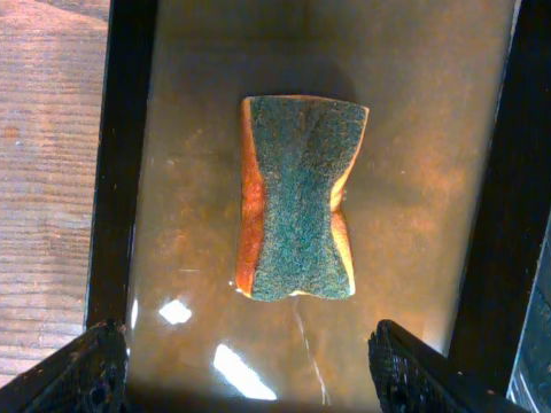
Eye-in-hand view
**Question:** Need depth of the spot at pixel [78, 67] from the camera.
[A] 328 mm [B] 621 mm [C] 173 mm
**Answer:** [C] 173 mm

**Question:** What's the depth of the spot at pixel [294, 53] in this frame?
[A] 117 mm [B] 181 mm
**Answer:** [B] 181 mm

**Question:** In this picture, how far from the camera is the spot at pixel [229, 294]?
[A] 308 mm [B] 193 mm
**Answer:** [B] 193 mm

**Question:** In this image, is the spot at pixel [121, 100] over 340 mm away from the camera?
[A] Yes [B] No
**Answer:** [B] No

